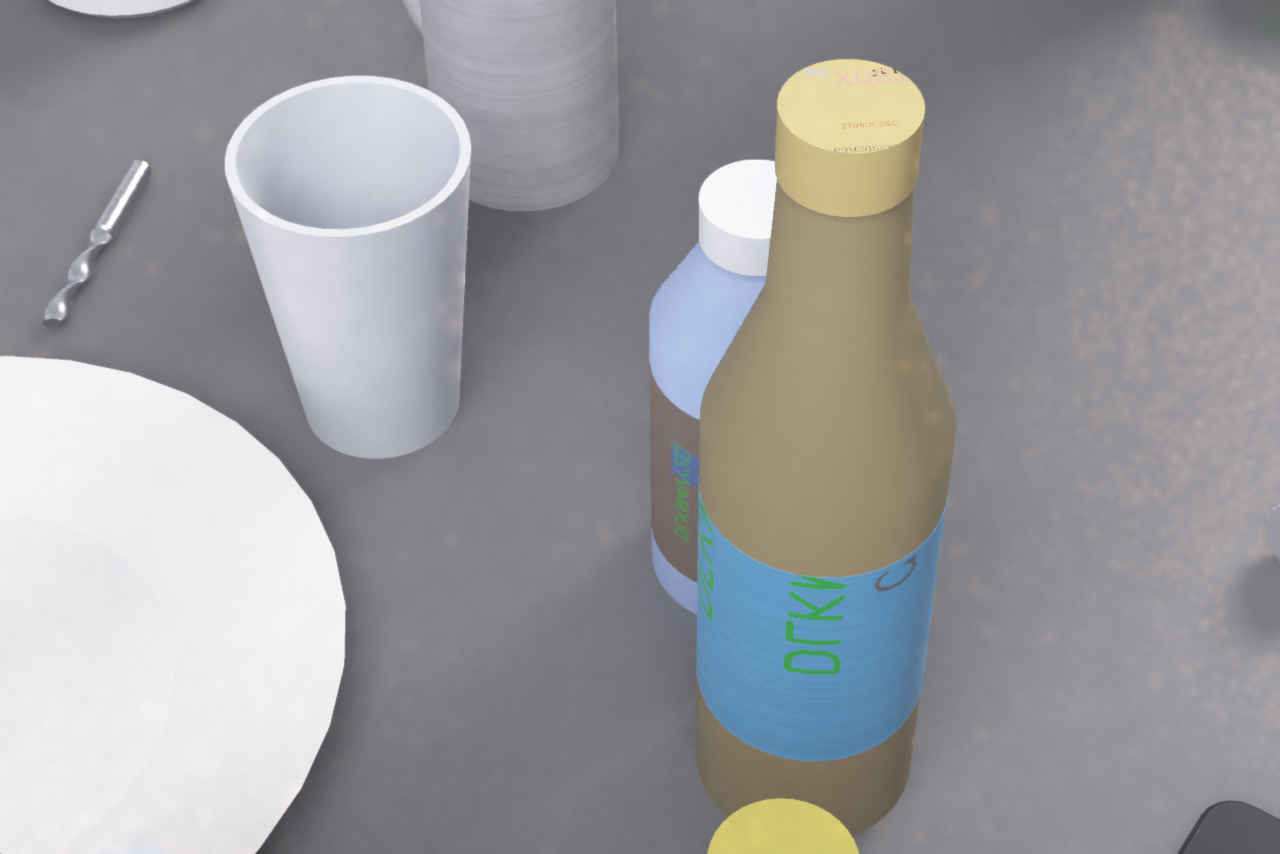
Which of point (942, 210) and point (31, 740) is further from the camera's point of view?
point (942, 210)

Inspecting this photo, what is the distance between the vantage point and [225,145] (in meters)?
0.81

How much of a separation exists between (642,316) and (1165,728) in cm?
22.1

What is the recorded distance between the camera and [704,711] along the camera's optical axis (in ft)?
1.96

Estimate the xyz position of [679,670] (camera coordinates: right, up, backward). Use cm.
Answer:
(1.1, -7.0, -65.0)

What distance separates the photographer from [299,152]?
2.223 ft

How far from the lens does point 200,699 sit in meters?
0.64

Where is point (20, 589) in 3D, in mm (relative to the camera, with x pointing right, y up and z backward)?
(-183, -48, -668)

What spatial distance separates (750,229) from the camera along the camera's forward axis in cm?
56.8

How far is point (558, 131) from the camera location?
761mm

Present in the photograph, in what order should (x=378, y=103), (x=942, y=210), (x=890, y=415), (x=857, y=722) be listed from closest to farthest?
(x=890, y=415)
(x=857, y=722)
(x=378, y=103)
(x=942, y=210)

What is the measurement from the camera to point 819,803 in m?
0.60

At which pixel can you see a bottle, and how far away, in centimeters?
[824, 472], 50.4 centimeters

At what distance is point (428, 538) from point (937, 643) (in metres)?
0.16

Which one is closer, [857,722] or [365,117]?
[857,722]

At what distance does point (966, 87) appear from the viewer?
82.7cm

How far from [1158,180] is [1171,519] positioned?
0.513 feet

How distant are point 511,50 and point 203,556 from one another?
19.3cm
